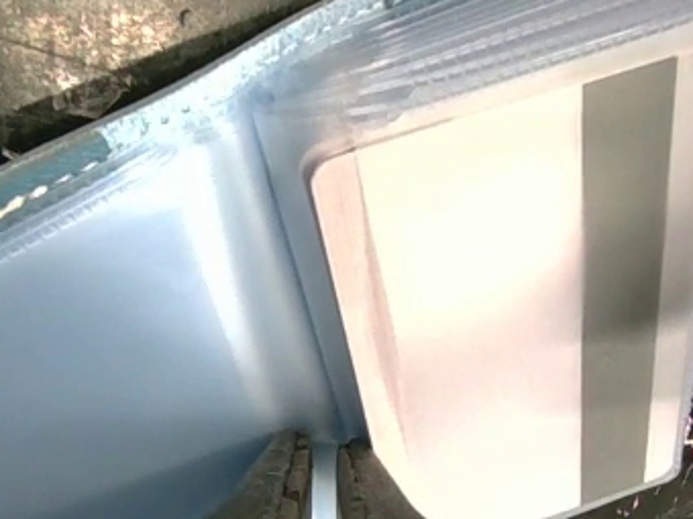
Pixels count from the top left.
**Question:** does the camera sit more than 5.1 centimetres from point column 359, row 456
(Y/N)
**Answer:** Y

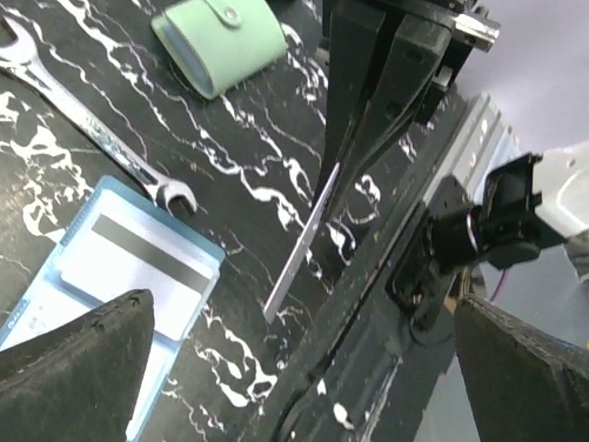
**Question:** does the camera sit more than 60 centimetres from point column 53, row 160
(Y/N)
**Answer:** N

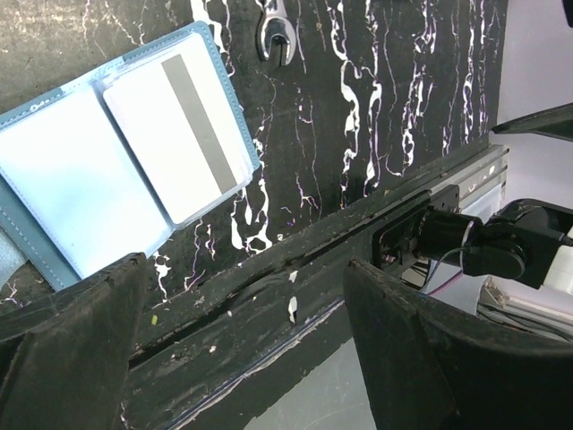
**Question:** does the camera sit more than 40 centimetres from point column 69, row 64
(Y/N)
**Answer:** N

